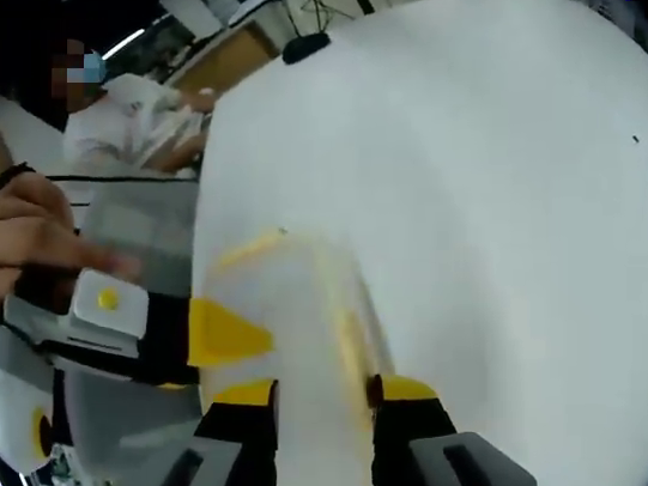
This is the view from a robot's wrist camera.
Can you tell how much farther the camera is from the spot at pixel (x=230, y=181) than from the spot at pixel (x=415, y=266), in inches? 5.9
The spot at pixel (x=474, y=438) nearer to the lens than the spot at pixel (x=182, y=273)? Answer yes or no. Yes
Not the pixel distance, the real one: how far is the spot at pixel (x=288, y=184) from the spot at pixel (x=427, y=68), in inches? 9.1
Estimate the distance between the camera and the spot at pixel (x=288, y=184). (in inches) 10.7
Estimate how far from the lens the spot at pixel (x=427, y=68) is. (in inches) 9.6
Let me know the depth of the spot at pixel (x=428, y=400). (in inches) 2.9
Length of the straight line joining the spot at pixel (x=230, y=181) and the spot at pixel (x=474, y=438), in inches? 14.2
